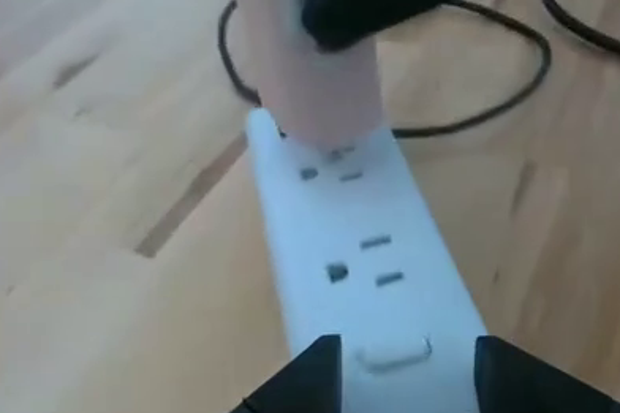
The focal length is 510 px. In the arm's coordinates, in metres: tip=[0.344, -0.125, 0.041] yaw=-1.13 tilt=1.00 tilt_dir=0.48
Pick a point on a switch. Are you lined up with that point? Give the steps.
Switch: at (393, 356)
Where the gripper would land if lowered straight down: (410, 366)
Gap right in the image ≈ -0.004 m
Gap up in the image ≈ 0.002 m
Image right, in the arm's axes = (cos(yaw), sin(yaw)) = (cos(-1.13), sin(-1.13)) = (0.427, -0.904)
Image up, in the arm's axes = (-sin(yaw), cos(yaw)) = (0.904, 0.427)
Move = gap right × image right + gap up × image up = -0.004 × (0.427, -0.904) + 0.002 × (0.904, 0.427) = (0.000, 0.004) m
Goal = tip + move = (0.344, -0.125) + (0.000, 0.004) = (0.344, -0.121) m
Distance to move = √(0.000² + 0.004²) = 0.004 m
Lined up (within 0.02 m)? 0.004 < 0.02, so yes
